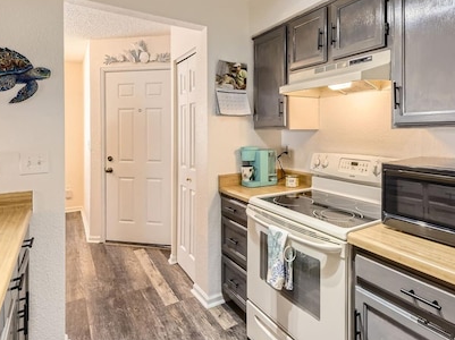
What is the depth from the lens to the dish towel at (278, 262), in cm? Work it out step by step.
Opposite edges: (280, 228), (279, 290)
True span across the view ≈ 34.2 cm
Apparent span = √((280 - 279)² + (290 - 228)²) = 62 px
Focal length ≈ 310 px
Distance from the camera = focal length · true span / apparent span = 310 · 34.2 / 62 = 171.0 cm
